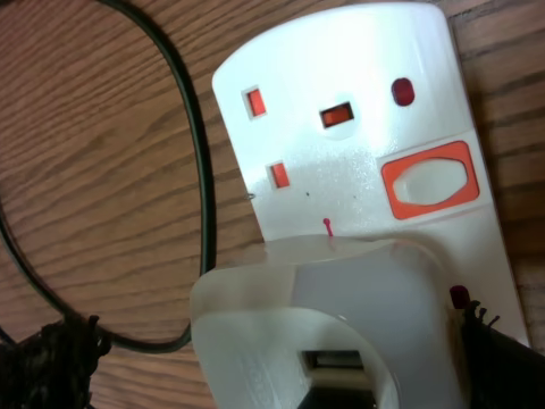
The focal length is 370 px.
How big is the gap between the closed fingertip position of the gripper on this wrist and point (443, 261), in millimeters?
48

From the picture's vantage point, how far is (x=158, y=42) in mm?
146

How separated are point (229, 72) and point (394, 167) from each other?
0.178ft

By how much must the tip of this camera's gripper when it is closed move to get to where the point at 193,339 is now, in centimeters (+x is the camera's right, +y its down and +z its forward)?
(-2.2, 0.1, 0.2)

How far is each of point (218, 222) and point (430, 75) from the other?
0.337 ft

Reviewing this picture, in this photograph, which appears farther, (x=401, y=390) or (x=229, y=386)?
(x=229, y=386)

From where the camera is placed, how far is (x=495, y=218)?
93 mm

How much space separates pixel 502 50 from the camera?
98mm

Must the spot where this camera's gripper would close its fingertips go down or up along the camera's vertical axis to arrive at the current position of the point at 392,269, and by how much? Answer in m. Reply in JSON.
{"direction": "up", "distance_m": 0.021}

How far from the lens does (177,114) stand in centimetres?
15.5

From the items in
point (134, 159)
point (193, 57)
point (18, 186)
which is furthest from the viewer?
point (18, 186)

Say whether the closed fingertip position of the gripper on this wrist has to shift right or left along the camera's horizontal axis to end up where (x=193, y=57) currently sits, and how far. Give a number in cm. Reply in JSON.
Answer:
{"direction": "left", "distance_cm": 3.2}

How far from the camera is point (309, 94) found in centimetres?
10.0

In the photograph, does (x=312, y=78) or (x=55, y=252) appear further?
(x=55, y=252)

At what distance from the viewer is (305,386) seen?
83mm

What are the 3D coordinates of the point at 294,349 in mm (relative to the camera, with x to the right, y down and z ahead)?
(5, 32, 82)

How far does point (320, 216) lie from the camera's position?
4.20 inches

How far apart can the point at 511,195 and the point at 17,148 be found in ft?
0.812

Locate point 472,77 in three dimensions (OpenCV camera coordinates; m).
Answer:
(0.057, -0.036, 0.103)

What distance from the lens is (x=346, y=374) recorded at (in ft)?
0.253

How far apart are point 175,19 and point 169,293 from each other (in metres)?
0.126

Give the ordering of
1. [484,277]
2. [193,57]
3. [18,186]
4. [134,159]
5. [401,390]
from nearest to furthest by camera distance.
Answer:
1. [401,390]
2. [484,277]
3. [193,57]
4. [134,159]
5. [18,186]

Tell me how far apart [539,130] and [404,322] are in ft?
0.226

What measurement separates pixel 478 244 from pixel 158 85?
0.134 m

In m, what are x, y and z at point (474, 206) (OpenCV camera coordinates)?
(0.051, 0.000, 0.092)

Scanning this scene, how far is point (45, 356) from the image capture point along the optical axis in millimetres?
74

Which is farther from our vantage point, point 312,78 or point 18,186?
point 18,186
